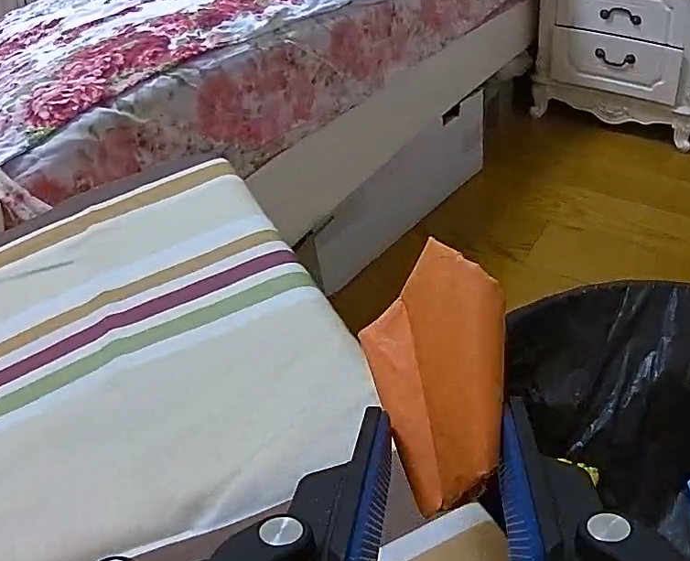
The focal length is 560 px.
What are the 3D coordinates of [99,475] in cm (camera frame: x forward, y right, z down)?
(18.9, -9.5, 7.2)

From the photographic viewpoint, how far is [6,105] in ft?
1.745

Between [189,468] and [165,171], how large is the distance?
0.235 meters

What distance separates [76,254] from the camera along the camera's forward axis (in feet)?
0.994

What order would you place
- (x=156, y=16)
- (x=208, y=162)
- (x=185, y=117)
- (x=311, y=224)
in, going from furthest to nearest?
(x=311, y=224) → (x=156, y=16) → (x=185, y=117) → (x=208, y=162)

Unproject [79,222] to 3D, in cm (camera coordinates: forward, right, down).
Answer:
(33.2, -17.2, -3.6)

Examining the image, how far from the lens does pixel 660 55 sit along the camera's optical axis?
1343 millimetres

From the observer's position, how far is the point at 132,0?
959 millimetres

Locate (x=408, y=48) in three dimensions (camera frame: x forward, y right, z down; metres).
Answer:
(1.023, 0.112, -0.450)

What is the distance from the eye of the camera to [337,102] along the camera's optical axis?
90.5 cm

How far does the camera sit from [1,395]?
0.227 meters

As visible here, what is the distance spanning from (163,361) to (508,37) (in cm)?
147.7

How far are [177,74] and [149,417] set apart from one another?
543mm

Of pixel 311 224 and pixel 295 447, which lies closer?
pixel 295 447

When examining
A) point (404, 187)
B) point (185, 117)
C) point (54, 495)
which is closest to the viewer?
point (54, 495)

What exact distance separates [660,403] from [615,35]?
146.4 centimetres

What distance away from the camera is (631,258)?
114.5cm

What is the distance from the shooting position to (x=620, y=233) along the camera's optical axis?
48.00 inches

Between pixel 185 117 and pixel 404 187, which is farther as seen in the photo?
pixel 404 187

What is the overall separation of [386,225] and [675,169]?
0.895 m

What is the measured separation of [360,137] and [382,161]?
0.369 feet

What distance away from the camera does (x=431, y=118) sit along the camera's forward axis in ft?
3.977

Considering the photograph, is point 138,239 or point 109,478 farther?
point 138,239
